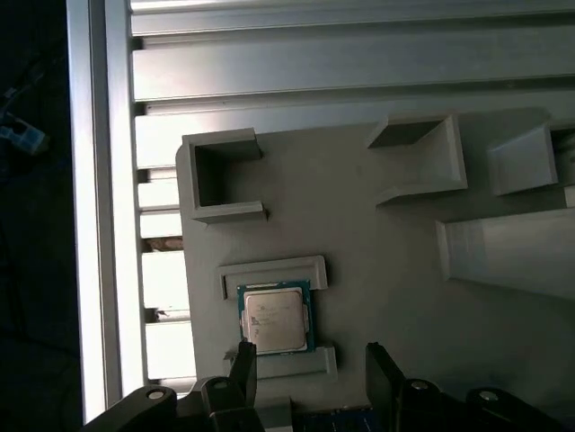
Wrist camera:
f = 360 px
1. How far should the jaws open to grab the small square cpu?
Around 3.6 cm
